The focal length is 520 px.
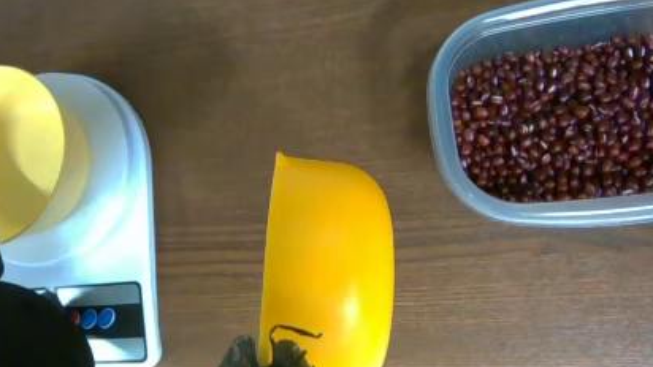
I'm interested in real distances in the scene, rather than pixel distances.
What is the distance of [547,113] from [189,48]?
25.6 cm

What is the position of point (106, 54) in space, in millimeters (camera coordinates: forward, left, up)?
(401, 179, 105)

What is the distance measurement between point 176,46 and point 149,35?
0.027 meters

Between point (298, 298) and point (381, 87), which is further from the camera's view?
point (381, 87)

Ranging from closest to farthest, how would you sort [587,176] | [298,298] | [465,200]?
[298,298] → [465,200] → [587,176]

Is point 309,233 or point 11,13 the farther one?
point 11,13

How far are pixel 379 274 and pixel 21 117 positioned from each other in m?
0.339

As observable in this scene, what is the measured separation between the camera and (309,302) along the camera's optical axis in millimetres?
111

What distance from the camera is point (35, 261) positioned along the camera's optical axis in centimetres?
34.2

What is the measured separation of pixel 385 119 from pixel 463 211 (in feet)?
0.263

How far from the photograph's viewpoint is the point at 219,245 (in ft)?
1.192

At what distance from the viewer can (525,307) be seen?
13.11 inches

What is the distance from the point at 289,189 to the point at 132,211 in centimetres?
26.4

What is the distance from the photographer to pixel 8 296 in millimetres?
175

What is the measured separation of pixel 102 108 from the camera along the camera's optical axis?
352 millimetres

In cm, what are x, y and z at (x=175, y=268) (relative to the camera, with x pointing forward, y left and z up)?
(36.5, 11.0, -6.2)

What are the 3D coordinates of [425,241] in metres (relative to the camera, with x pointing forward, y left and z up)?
(0.346, -0.064, -0.038)

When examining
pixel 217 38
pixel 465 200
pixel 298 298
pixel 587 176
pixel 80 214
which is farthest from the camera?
pixel 217 38

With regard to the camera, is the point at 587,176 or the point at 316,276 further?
the point at 587,176

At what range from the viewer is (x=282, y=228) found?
0.375ft

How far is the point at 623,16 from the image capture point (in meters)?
0.295

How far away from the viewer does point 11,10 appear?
0.421 metres

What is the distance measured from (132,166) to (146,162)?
11 millimetres
